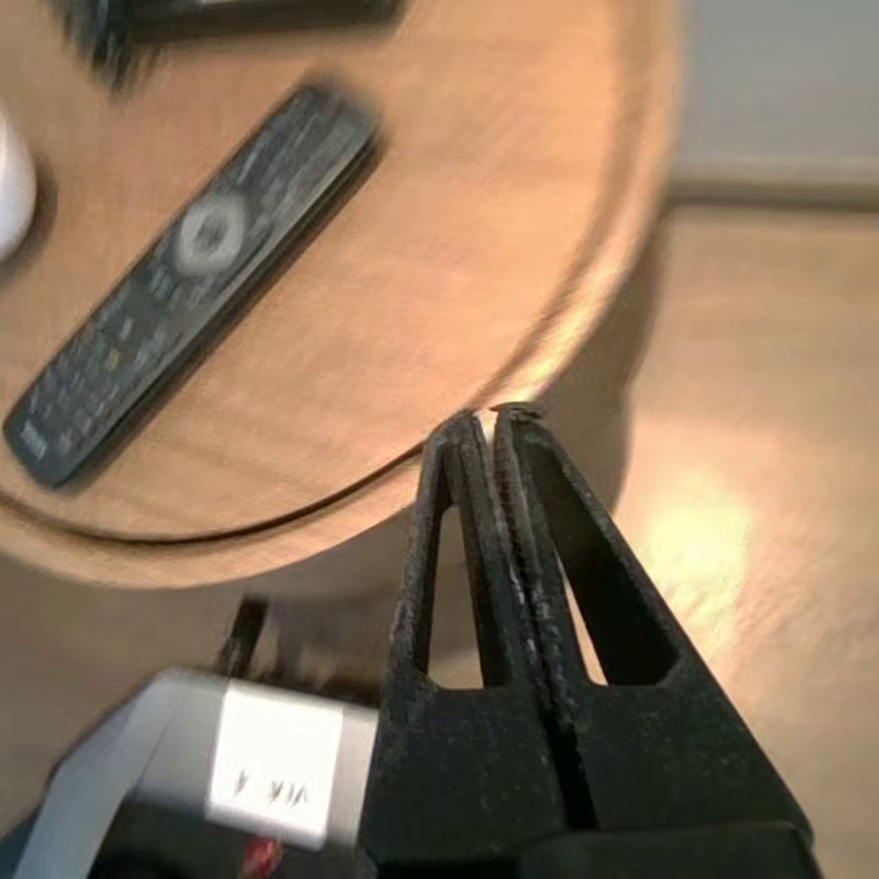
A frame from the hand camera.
Physically, the black TV remote is about 219 mm in length.
The depth of the black TV remote is 349 mm.
